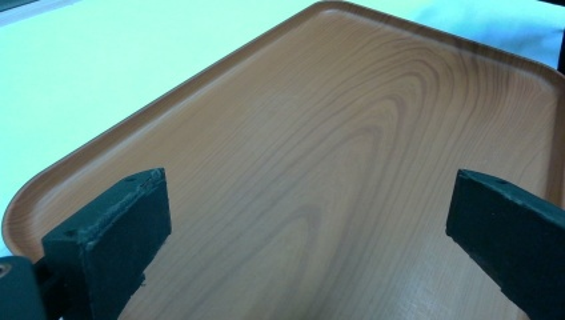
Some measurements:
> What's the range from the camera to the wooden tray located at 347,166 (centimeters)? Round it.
20 cm.
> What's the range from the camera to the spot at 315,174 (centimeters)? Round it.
19 cm.
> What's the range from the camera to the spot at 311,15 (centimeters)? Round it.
34 cm.
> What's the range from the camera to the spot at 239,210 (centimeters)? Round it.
18 cm.
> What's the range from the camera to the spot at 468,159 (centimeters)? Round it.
21 cm.
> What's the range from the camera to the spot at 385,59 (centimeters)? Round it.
29 cm.
